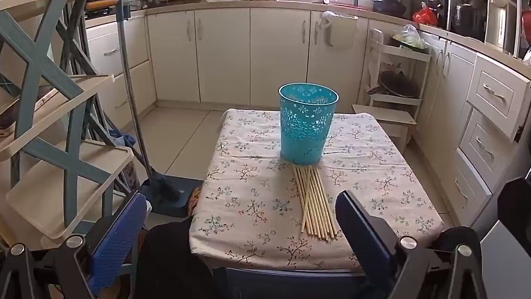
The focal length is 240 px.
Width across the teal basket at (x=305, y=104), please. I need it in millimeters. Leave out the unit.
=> 110
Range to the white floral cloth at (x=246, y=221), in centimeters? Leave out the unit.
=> 38.3
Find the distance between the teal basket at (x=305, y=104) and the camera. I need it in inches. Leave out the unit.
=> 17.6
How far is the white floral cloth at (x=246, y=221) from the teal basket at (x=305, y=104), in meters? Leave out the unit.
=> 0.247
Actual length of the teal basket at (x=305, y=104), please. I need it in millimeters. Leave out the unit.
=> 192
